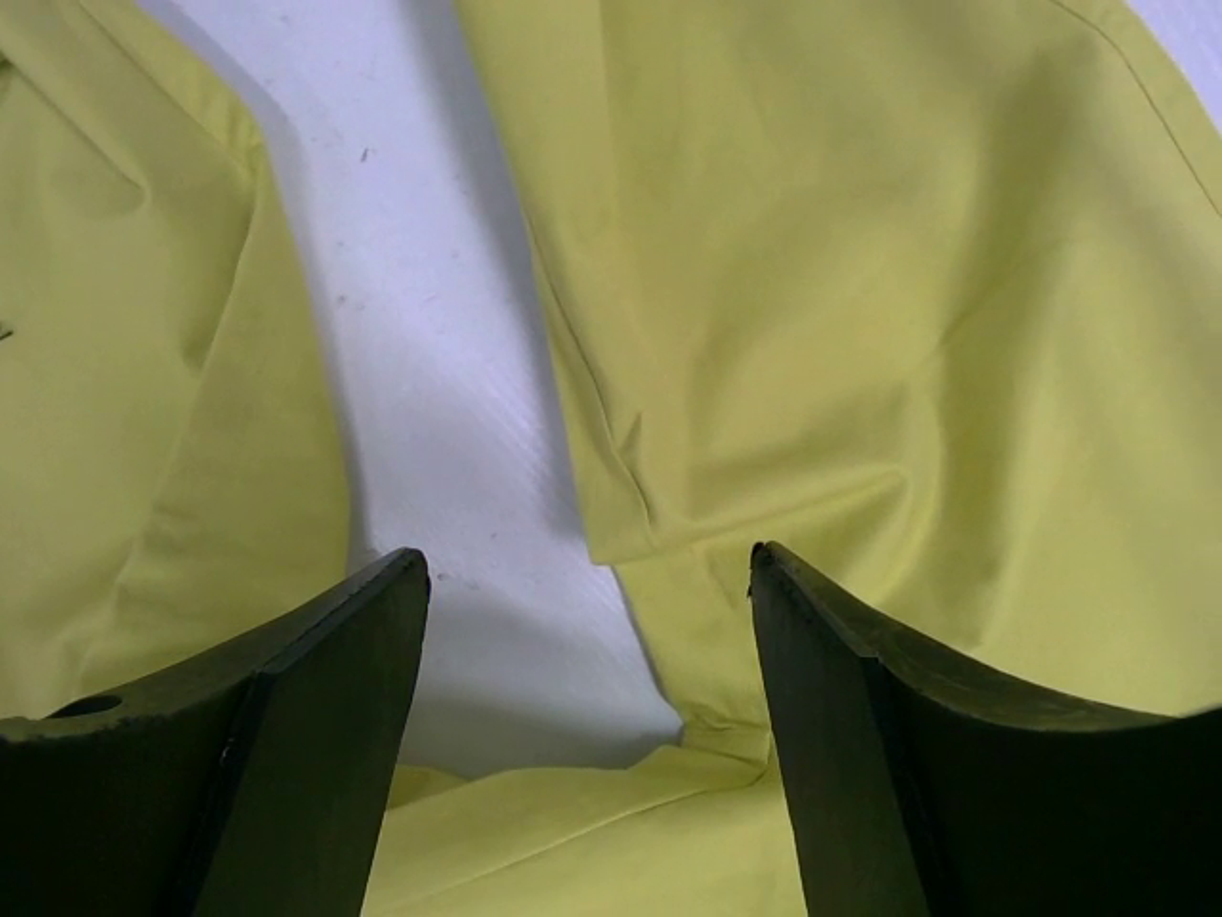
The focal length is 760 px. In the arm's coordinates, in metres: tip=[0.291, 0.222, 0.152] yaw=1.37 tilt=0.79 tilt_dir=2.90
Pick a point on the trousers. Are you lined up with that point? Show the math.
Trousers: at (860, 287)
Where the gripper would land, going straight down: (587, 497)
Gap right in the picture ≈ 0.096 m
Gap up in the picture ≈ 0.070 m
Picture right, in the arm's axes = (cos(yaw), sin(yaw)) = (cos(1.37), sin(1.37)) = (0.199, 0.980)
Picture up, in the arm's axes = (-sin(yaw), cos(yaw)) = (-0.980, 0.199)
Move = gap right × picture right + gap up × picture up = 0.096 × (0.199, 0.980) + 0.070 × (-0.980, 0.199) = (-0.049, 0.108) m
New position = tip + move = (0.291, 0.222) + (-0.049, 0.108) = (0.242, 0.330) m
Length of the move = √((-0.049)² + 0.108²) = 0.119 m
Lined up (within 0.02 m)? 0.119 ≥ 0.02, so no
